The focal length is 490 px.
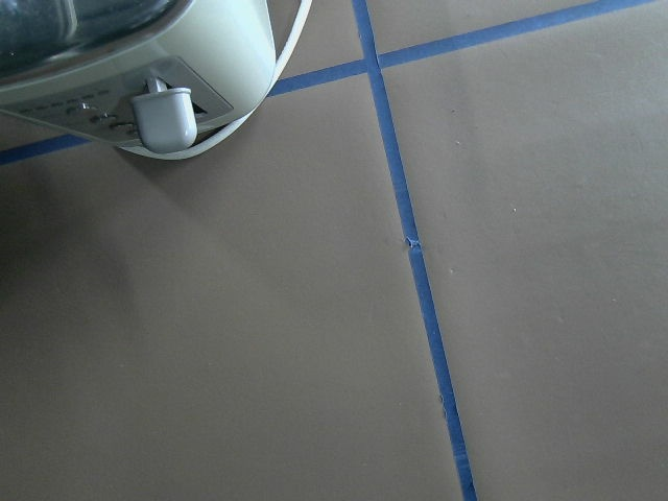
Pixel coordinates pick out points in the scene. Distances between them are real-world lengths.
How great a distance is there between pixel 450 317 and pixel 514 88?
6.75 inches

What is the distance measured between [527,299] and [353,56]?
0.217 meters

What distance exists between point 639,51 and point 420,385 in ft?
0.940

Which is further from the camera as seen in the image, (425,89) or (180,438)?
(180,438)

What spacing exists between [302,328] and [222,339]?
6.1 cm

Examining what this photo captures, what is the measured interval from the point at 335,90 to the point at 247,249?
13.3 cm

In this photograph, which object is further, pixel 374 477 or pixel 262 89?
pixel 374 477

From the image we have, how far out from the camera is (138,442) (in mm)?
374

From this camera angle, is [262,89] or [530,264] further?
[530,264]

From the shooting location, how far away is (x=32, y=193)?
36.4 centimetres

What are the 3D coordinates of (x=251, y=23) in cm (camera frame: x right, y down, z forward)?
(-4.4, -12.1, 25.6)

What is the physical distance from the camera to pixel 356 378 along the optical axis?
0.365 m

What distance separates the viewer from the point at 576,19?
34.2cm

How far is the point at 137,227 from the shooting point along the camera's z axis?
36.3 centimetres

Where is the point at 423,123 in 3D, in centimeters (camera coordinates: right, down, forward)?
(6.4, -9.4, 35.1)

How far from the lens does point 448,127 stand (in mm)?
350

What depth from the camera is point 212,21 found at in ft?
0.677

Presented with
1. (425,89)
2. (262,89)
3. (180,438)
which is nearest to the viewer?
(262,89)

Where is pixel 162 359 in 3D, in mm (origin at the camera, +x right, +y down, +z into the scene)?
(-131, 81, 369)

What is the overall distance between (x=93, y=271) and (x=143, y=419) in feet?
0.390

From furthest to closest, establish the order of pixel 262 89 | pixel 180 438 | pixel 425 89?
pixel 180 438 → pixel 425 89 → pixel 262 89

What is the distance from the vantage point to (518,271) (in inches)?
13.99

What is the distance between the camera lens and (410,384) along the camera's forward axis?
363 mm
